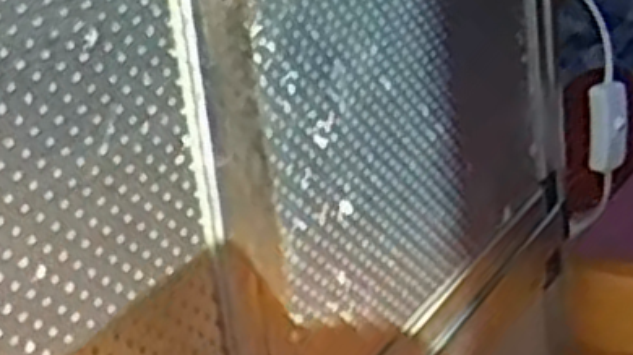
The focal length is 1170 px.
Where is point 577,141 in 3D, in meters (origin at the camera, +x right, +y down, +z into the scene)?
(0.170, -0.023, 0.772)

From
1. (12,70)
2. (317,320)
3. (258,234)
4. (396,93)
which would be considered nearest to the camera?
(12,70)

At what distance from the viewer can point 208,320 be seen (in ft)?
1.419

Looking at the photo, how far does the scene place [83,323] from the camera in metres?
0.375

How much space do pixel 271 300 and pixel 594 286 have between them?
0.384 m

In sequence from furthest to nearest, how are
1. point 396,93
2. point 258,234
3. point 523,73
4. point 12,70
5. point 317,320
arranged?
1. point 523,73
2. point 396,93
3. point 317,320
4. point 258,234
5. point 12,70

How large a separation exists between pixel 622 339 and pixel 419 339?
0.822 feet

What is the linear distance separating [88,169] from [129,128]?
22 mm

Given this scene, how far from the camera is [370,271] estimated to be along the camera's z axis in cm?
54.8

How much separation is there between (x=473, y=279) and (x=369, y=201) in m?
0.136

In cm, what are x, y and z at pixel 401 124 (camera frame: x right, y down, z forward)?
(4.1, -2.6, 56.8)

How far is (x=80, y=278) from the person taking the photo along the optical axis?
374mm

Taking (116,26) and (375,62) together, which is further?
(375,62)

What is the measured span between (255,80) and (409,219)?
6.52 inches

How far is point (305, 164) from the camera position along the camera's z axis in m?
0.488

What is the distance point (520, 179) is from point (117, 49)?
38.3 centimetres

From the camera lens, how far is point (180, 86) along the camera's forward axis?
0.404 meters

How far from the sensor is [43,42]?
35.1 cm

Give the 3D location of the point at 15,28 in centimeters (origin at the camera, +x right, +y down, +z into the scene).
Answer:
(-8.8, -4.4, 34.2)

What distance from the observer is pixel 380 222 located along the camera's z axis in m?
0.557

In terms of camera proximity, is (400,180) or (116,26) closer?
(116,26)

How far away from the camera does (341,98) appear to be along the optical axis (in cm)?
51.2

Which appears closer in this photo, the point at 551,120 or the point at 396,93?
the point at 396,93
